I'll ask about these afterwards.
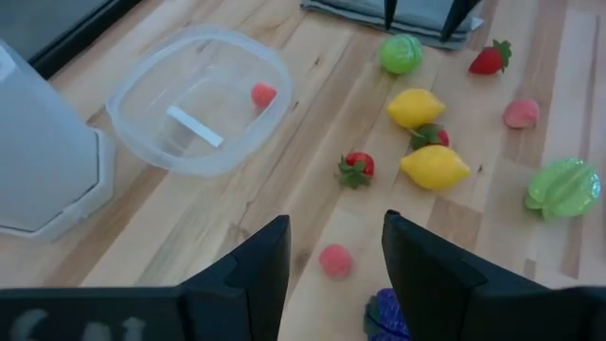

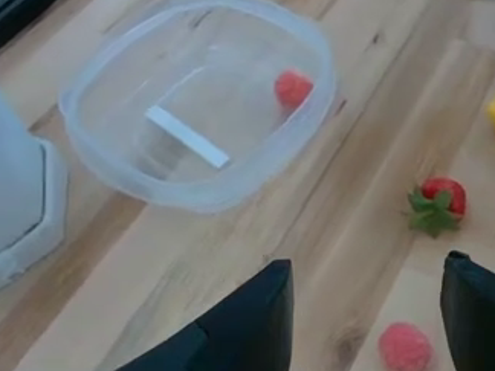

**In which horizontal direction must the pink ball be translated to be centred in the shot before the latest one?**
Left

